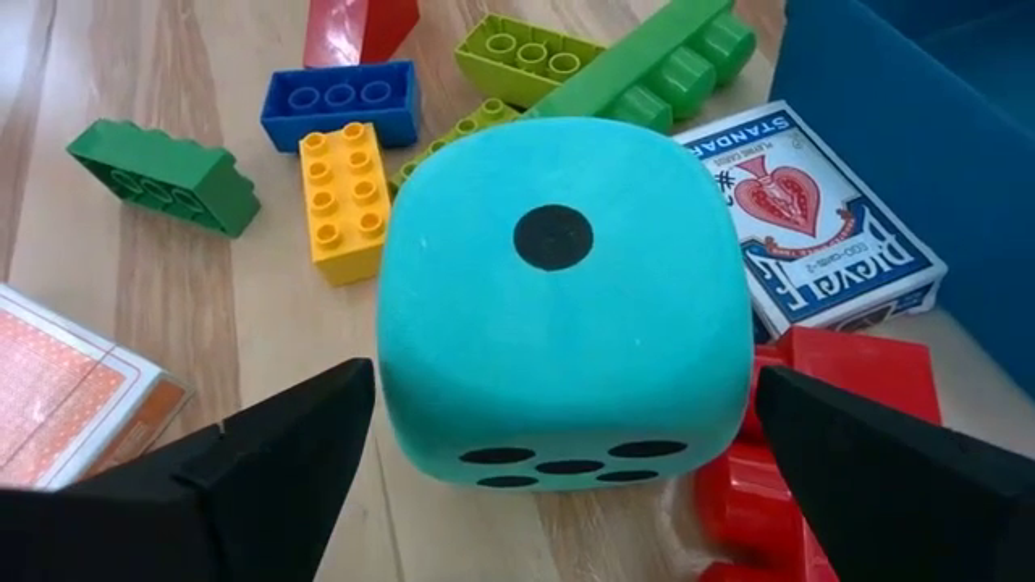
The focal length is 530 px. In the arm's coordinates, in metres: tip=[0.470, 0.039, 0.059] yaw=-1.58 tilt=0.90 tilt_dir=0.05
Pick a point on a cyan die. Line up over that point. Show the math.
Cyan die: pixel (565, 325)
Spot straight below the gripper: (569, 381)
Offset right in the picture ≈ 0.000 m
Offset up in the picture ≈ 0.003 m
Picture right, in the arm's axes = (cos(yaw), sin(yaw)) = (cos(-1.58), sin(-1.58)) = (-0.009, -1.000)
Picture up, in the arm's axes = (-sin(yaw), cos(yaw)) = (1.000, -0.009)
Move = offset right · picture right + offset up · picture up = 0.000 · (-0.009, -1.000) + 0.003 · (1.000, -0.009) = (0.003, 0.000) m
Goal = tip + move = (0.470, 0.039) + (0.003, 0.000) = (0.473, 0.039) m
Distance to move = √(0.003² + 0.000²) = 0.003 m
Lined up before moving (within 0.02 m)? 0.003 < 0.02, so yes
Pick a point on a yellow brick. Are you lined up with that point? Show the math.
Yellow brick: pixel (342, 194)
Spot straight below the gripper: (569, 381)
Offset right in the picture ≈ -0.082 m
Offset up in the picture ≈ 0.095 m
Picture right, in the arm's axes = (cos(yaw), sin(yaw)) = (cos(-1.58), sin(-1.58)) = (-0.009, -1.000)
Picture up, in the arm's axes = (-sin(yaw), cos(yaw)) = (1.000, -0.009)
Move = offset right · picture right + offset up · picture up = -0.082 · (-0.009, -1.000) + 0.095 · (1.000, -0.009) = (0.096, 0.081) m
Goal = tip + move = (0.470, 0.039) + (0.096, 0.081) = (0.566, 0.120) m
Distance to move = √(0.096² + 0.081²) = 0.126 m
Lined up (within 0.02 m)? 0.126 ≥ 0.02, so no
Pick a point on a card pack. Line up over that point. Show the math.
Card pack: pixel (809, 228)
Spot straight below the gripper: (569, 381)
Offset right in the picture ≈ 0.088 m
Offset up in the picture ≈ 0.075 m
Picture right, in the arm's axes = (cos(yaw), sin(yaw)) = (cos(-1.58), sin(-1.58)) = (-0.009, -1.000)
Picture up, in the arm's axes = (-sin(yaw), cos(yaw)) = (1.000, -0.009)
Move = offset right · picture right + offset up · picture up = 0.088 · (-0.009, -1.000) + 0.075 · (1.000, -0.009) = (0.074, -0.089) m
Goal = tip + move = (0.470, 0.039) + (0.074, -0.089) = (0.544, -0.050) m
Distance to move = √(0.074² + (-0.089)²) = 0.116 m
Lined up before moving (within 0.02 m)? 0.116 ≥ 0.02, so no
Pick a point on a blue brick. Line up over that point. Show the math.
Blue brick: pixel (337, 101)
Spot straight below the gripper: (569, 381)
Offset right in the picture ≈ -0.094 m
Offset up in the picture ≈ 0.150 m
Picture right, in the arm's axes = (cos(yaw), sin(yaw)) = (cos(-1.58), sin(-1.58)) = (-0.009, -1.000)
Picture up, in the arm's axes = (-sin(yaw), cos(yaw)) = (1.000, -0.009)
Move = offset right · picture right + offset up · picture up = -0.094 · (-0.009, -1.000) + 0.150 · (1.000, -0.009) = (0.151, 0.093) m
Goal = tip + move = (0.470, 0.039) + (0.151, 0.093) = (0.621, 0.132) m
Distance to move = √(0.151² + 0.093²) = 0.177 m
Lined up before moving (within 0.02 m)? 0.177 ≥ 0.02, so no
